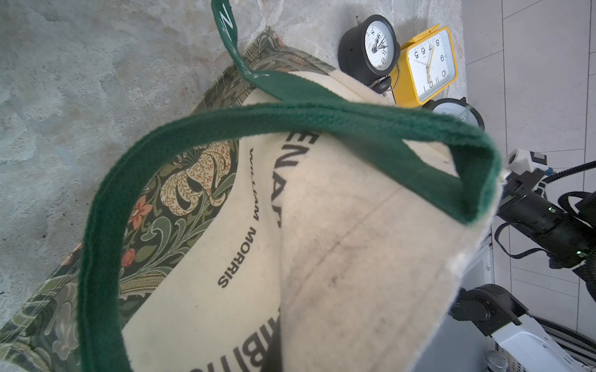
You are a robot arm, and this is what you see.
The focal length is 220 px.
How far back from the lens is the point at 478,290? 42.1cm
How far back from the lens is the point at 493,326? 39.8cm
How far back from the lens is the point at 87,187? 22.2cm
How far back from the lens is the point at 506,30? 53.9cm
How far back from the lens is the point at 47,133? 20.7cm
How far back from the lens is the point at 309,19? 33.1cm
